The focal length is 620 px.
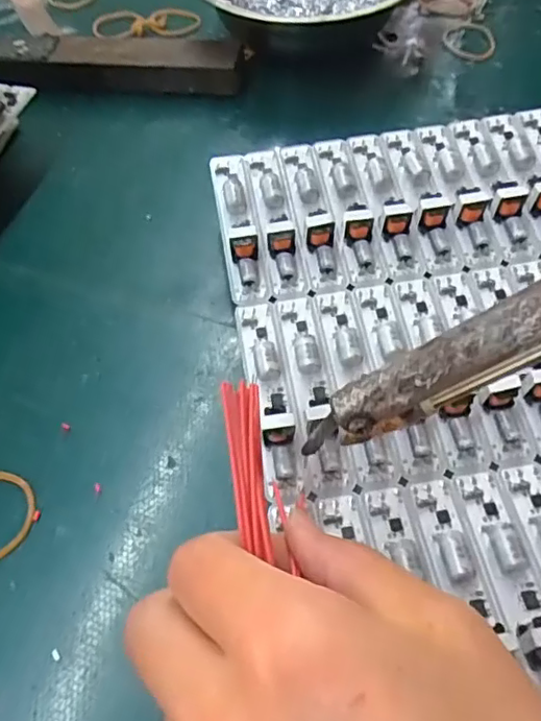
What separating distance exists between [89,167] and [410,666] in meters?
0.270

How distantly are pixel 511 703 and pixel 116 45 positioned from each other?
13.80 inches

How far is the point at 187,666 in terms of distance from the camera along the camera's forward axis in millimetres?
130

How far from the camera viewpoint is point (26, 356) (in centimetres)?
23.9

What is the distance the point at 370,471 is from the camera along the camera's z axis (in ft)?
0.672

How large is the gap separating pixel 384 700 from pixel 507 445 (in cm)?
12.0

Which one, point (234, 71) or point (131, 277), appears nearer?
point (131, 277)

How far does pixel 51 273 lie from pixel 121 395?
0.074 meters

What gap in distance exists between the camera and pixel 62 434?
0.716ft

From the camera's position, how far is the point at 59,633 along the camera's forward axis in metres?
0.182

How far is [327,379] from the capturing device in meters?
0.219

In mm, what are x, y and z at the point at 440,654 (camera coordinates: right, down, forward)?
(33, 57, 122)

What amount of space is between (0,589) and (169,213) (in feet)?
0.561

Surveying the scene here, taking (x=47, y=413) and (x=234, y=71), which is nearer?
(x=47, y=413)

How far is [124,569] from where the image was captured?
0.629 ft

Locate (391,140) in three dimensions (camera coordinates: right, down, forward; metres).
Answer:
(0.053, -0.096, 0.268)

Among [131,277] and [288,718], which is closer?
[288,718]

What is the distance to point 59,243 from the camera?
27.3cm

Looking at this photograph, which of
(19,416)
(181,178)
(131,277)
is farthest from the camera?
(181,178)

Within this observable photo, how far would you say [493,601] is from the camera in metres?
0.181

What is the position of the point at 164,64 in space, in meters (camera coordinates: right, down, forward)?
(-0.057, -0.159, 0.324)

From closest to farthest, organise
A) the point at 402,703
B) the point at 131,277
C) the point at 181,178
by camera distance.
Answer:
the point at 402,703 < the point at 131,277 < the point at 181,178
